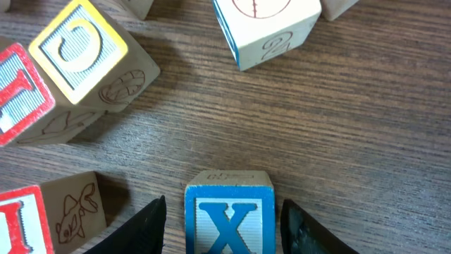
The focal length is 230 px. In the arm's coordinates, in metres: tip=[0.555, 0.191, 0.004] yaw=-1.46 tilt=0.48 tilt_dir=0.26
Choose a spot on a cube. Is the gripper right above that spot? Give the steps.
Cube: pixel (229, 195)
Where the gripper would land: (222, 210)
Gap right in the image: about 0.003 m
Gap up in the image: about 0.012 m
Image right, in the arm's axes = (cos(yaw), sin(yaw)) = (cos(-1.46), sin(-1.46)) = (0.111, -0.994)
Image up, in the arm's axes = (-sin(yaw), cos(yaw)) = (0.994, 0.111)
Move = gap right * image right + gap up * image up = 0.003 * (0.111, -0.994) + 0.012 * (0.994, 0.111) = (0.012, -0.002) m
Goal = tip + move = (0.555, 0.191) + (0.012, -0.002) = (0.567, 0.189) m
Length of the move = sqrt(0.012^2 + (-0.002)^2) = 0.012 m
Lined up (within 0.02 m)? 0.012 < 0.02, so yes
